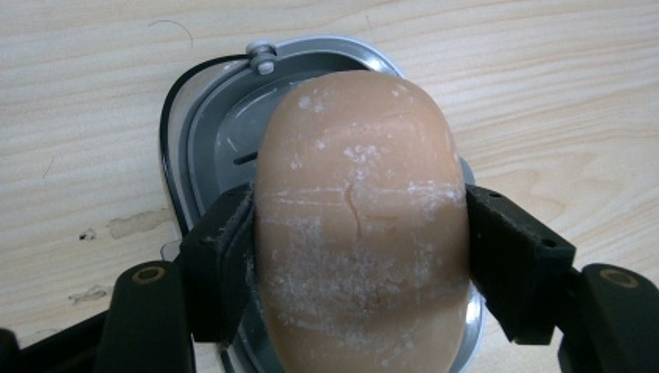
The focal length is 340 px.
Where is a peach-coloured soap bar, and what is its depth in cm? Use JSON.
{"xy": [362, 224], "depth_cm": 7.0}
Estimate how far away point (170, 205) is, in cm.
15.0
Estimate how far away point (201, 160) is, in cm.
13.6
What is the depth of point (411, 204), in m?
0.071
